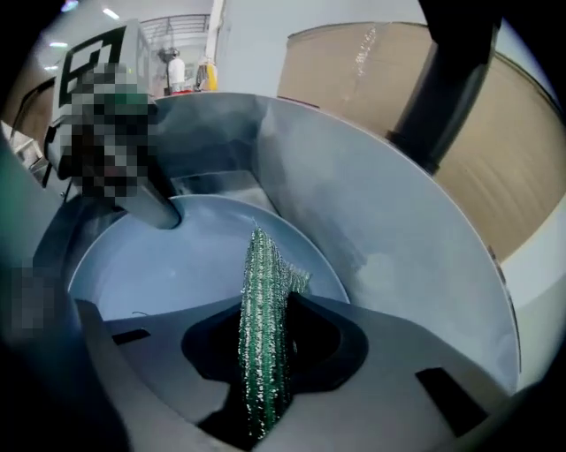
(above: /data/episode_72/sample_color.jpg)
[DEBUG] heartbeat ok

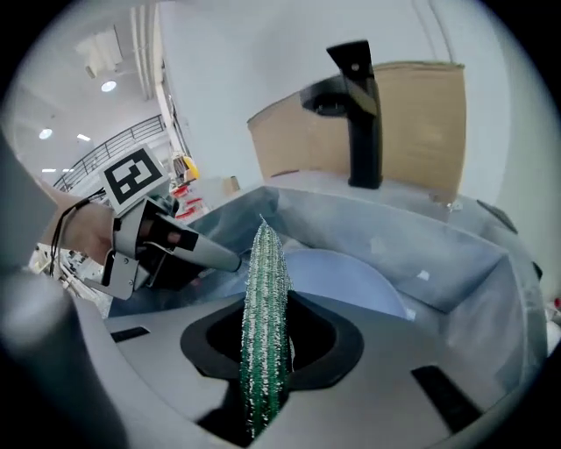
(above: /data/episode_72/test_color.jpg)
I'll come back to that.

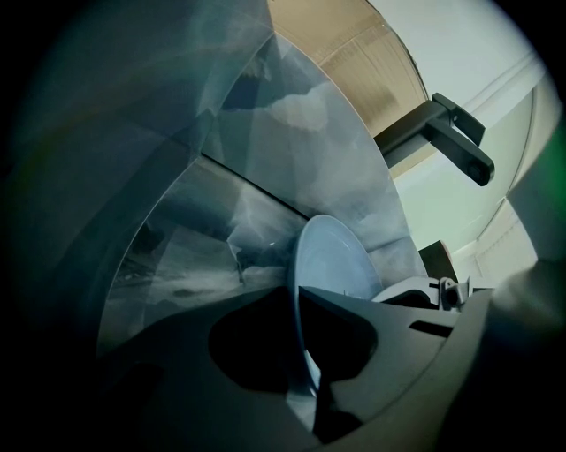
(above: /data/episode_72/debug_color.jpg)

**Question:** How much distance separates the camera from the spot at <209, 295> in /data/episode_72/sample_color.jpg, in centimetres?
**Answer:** Approx. 11.0 cm

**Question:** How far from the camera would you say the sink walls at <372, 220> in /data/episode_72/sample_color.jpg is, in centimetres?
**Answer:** Approx. 7.3 cm

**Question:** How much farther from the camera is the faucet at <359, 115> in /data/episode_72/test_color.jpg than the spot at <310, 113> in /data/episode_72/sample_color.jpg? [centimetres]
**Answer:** 4.0 cm

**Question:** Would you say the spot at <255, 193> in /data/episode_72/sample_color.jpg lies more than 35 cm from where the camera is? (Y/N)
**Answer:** N

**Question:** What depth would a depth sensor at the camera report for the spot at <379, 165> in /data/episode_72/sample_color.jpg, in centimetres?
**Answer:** Approx. 6.0 cm

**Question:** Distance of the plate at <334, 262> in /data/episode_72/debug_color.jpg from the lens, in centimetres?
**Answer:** Approx. 17.8 cm

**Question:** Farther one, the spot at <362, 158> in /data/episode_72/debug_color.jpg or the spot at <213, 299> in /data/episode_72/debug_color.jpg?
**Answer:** The spot at <362, 158> in /data/episode_72/debug_color.jpg

